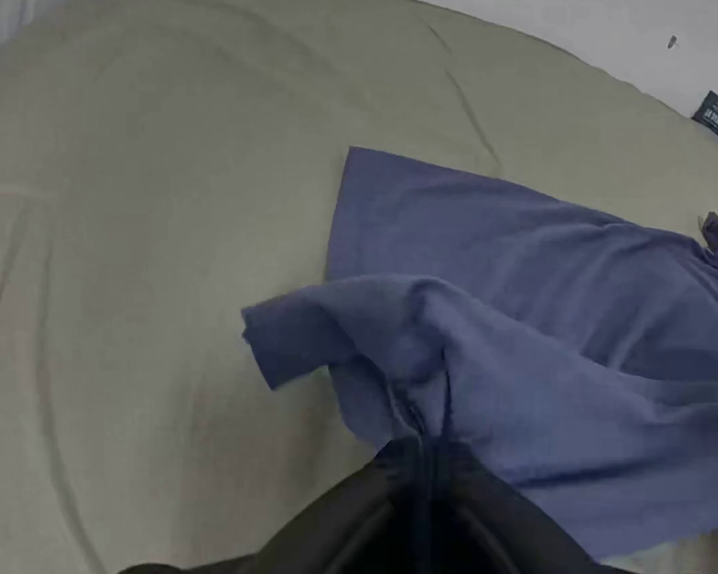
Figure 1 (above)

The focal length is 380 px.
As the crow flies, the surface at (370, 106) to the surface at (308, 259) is 20.1 cm.
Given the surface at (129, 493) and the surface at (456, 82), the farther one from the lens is the surface at (456, 82).
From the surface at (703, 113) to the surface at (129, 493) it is 150.2 cm.
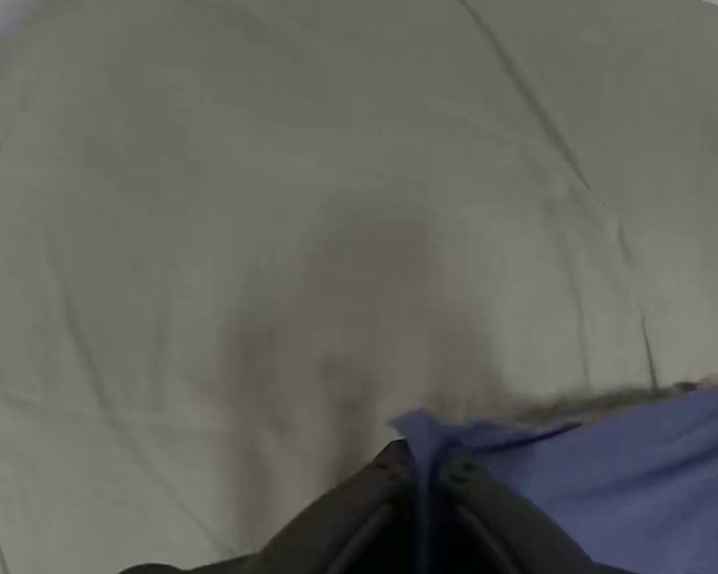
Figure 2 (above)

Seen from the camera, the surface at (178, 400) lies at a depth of 14.0 cm.
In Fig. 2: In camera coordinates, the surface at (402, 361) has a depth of 14.1 cm.
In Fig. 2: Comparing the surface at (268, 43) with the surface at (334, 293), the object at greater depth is the surface at (268, 43).
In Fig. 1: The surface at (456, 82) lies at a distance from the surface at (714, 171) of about 61.9 cm.
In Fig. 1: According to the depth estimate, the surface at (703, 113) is 78.8 cm from the camera.
